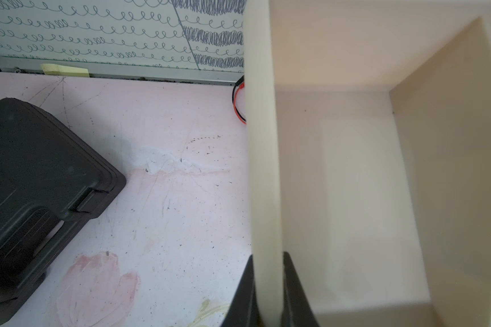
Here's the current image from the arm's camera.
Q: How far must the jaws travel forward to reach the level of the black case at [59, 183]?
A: around 0.14 m
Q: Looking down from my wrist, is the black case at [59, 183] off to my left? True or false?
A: true
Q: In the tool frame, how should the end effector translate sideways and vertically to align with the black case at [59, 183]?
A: left: 0.27 m, down: 0.05 m
